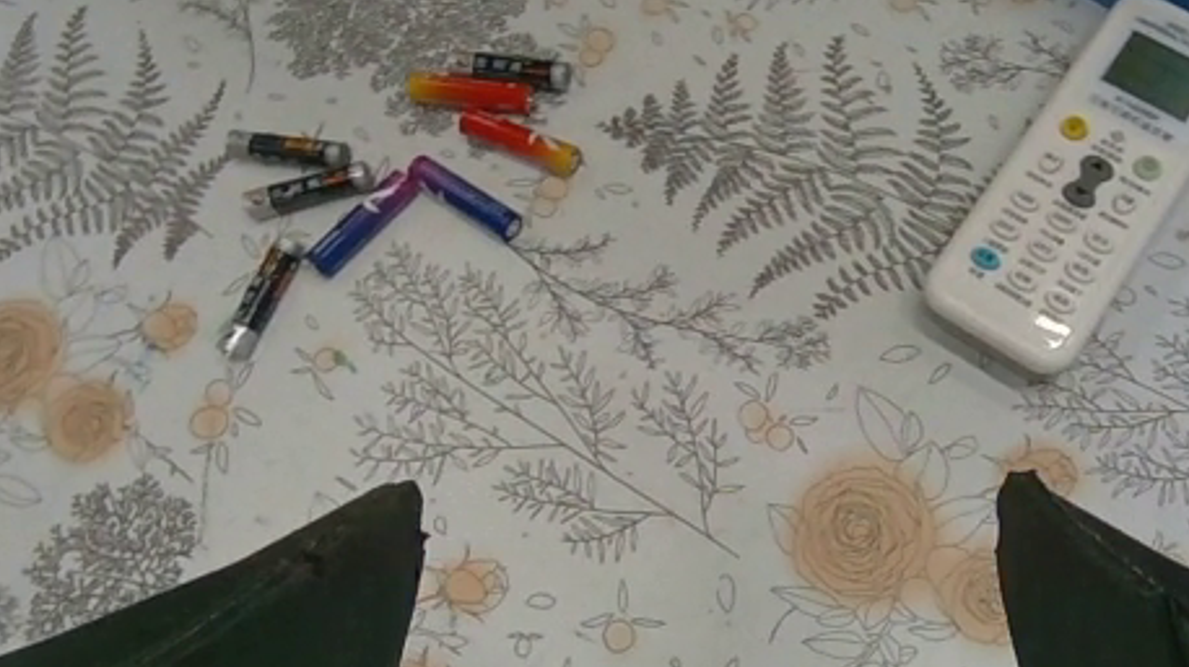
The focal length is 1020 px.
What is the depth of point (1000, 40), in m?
0.351
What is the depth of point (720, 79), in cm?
35.4
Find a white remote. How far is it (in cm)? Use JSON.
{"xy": [1047, 245], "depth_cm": 30.0}
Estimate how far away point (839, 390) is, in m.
0.316
